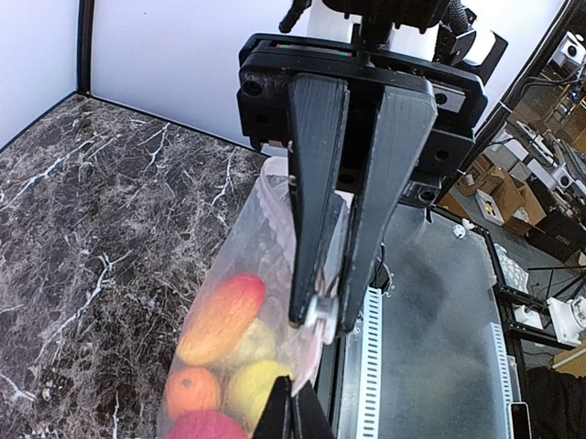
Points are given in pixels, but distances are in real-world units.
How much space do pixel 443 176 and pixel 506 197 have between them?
11.291 feet

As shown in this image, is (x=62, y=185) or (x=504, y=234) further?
(x=504, y=234)

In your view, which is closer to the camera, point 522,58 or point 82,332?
point 82,332

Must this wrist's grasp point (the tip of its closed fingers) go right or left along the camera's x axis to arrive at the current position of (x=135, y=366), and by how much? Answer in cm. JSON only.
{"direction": "left", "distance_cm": 19.7}

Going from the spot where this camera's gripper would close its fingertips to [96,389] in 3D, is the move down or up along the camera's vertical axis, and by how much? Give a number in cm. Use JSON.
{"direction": "down", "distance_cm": 15.7}

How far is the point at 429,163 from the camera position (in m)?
0.126

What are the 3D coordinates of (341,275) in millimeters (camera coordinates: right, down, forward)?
(17, 17, 93)

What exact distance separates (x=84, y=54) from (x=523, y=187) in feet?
12.748

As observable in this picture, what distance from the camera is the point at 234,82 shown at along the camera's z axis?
666 mm

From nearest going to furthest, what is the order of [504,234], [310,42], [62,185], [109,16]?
1. [310,42]
2. [62,185]
3. [109,16]
4. [504,234]

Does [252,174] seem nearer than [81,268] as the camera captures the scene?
No

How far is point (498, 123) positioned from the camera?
58.8 centimetres

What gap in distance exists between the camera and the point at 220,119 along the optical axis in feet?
2.424

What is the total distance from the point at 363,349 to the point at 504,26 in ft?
2.288

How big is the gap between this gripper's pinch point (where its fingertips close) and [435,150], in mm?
106

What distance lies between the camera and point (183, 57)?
636 millimetres

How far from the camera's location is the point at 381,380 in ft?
1.462

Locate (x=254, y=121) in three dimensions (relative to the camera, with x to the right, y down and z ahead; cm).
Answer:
(-1.3, -4.3, 13.0)

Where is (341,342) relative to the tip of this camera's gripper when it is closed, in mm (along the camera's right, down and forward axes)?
(88, 140, 379)

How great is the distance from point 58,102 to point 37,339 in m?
0.595

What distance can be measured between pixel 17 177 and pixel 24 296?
25.7 cm

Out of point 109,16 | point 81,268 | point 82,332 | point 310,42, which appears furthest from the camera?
point 109,16

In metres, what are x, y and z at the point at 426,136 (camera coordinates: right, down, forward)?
(0.044, -0.026, 0.089)

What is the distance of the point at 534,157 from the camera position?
1.905 ft

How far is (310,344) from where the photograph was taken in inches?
3.44

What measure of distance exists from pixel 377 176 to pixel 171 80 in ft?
2.430

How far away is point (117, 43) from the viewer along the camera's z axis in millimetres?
621
